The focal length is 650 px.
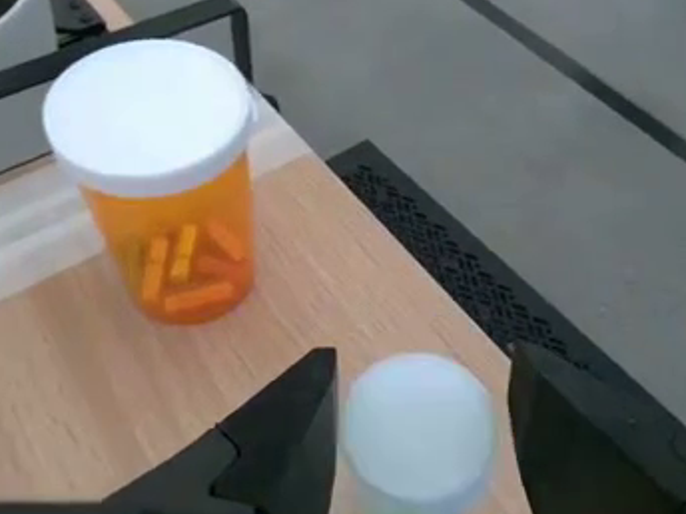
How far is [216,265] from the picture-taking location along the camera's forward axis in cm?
16.8

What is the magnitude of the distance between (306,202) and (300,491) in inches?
5.74

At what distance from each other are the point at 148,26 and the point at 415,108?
154.9 centimetres

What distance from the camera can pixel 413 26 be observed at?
193.2cm

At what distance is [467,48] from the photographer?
1876 mm

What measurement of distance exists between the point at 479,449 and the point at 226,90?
0.097 m

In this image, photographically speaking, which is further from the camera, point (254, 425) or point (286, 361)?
point (286, 361)

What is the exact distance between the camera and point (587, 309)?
53.73 inches

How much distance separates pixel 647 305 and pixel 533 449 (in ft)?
4.702

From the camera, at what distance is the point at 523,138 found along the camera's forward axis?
166.3 centimetres

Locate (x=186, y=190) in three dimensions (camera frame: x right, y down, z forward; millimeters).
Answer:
(-33, -14, 139)

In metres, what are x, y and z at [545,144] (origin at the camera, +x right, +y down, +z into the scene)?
(0.524, -0.291, 1.651)

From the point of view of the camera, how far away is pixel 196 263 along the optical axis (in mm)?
163

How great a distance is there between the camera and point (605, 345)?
1313 mm

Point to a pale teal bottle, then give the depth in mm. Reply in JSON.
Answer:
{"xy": [415, 441], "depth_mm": 91}

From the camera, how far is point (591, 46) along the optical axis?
1908 millimetres

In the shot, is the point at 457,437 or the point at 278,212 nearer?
the point at 457,437

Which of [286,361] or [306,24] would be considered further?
[306,24]
